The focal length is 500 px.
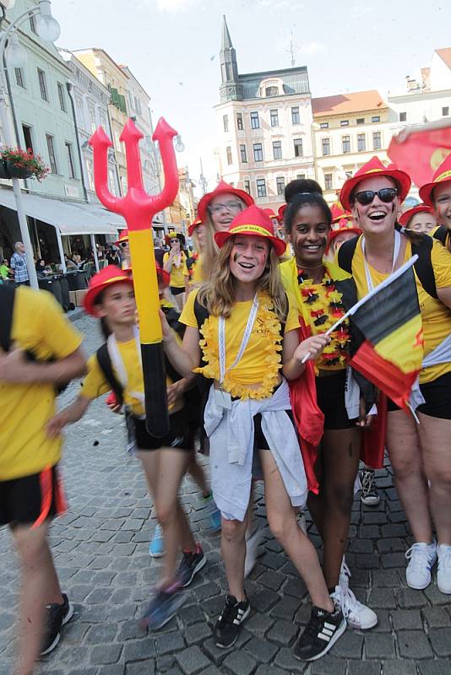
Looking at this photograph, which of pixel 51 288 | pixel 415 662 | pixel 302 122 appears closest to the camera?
pixel 415 662

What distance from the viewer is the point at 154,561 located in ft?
10.1

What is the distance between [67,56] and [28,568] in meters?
30.0

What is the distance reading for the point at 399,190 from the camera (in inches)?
102

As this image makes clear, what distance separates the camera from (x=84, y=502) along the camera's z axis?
3.94 metres

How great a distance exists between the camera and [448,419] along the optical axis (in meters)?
2.48

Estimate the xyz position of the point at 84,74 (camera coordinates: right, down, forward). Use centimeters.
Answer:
(-829, -1550, 2941)

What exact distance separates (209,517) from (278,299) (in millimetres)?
1904

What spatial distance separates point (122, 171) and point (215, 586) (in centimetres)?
3631

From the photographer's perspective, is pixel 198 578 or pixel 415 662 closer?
pixel 415 662

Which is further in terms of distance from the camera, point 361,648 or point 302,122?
point 302,122

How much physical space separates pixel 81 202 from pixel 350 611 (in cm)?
2675

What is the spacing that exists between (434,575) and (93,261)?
71.2 feet

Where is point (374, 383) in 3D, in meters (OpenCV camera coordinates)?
(0.69, 0.21, 2.32)

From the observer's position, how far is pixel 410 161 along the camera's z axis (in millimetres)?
2820

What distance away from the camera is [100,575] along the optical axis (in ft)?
9.82

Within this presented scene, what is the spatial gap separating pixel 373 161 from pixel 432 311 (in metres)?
0.86

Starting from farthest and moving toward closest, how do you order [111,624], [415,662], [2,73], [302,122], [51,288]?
[302,122], [2,73], [51,288], [111,624], [415,662]

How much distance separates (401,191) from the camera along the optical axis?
2627 millimetres

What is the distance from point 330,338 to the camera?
229 centimetres

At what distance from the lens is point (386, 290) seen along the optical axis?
227cm

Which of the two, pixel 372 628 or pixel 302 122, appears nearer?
pixel 372 628

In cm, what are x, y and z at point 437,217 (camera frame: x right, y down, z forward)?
(111, -63, 262)
